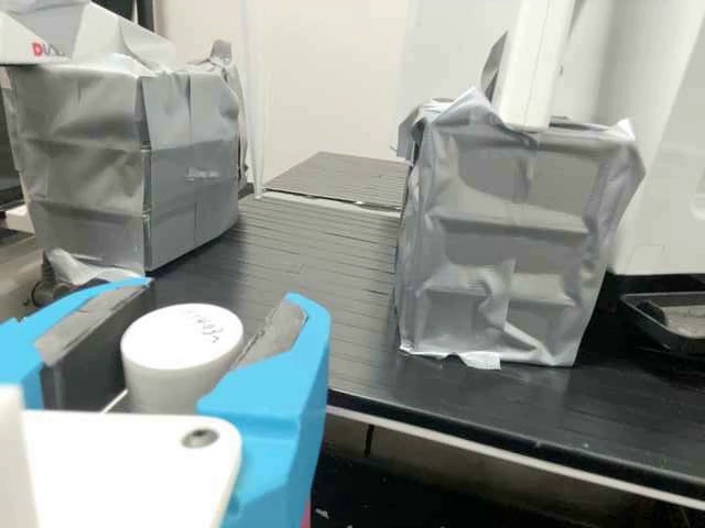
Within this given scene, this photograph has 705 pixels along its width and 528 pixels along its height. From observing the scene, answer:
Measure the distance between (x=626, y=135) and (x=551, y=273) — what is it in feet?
0.21

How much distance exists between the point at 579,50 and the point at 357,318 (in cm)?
19.1

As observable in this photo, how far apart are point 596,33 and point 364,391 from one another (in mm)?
220

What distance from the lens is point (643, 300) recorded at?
242 millimetres

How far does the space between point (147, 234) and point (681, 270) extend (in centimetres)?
28.9

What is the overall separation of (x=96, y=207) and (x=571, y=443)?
0.875ft

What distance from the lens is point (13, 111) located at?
0.27 m

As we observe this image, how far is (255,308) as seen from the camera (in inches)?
10.48

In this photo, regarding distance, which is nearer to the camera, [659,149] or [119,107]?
[659,149]

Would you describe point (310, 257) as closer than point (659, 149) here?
No

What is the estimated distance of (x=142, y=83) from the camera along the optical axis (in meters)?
0.25

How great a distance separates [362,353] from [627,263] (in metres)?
0.14

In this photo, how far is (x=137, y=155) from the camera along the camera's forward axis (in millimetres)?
257

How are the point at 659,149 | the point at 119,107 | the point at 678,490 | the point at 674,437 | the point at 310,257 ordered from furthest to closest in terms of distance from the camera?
the point at 310,257 → the point at 119,107 → the point at 659,149 → the point at 674,437 → the point at 678,490

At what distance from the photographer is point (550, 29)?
0.609 feet

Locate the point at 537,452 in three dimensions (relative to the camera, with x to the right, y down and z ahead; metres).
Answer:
(0.070, 0.074, 0.189)

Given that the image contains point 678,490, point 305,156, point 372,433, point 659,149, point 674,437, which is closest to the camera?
point 678,490

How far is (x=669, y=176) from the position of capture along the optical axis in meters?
0.23

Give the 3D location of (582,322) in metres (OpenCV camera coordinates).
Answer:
(0.106, 0.028, 0.228)

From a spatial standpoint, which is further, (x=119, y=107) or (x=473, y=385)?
(x=119, y=107)

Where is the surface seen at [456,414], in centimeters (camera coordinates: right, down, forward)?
(4.1, 6.2, 19.9)

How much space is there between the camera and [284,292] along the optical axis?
28.7cm

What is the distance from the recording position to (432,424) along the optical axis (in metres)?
0.20
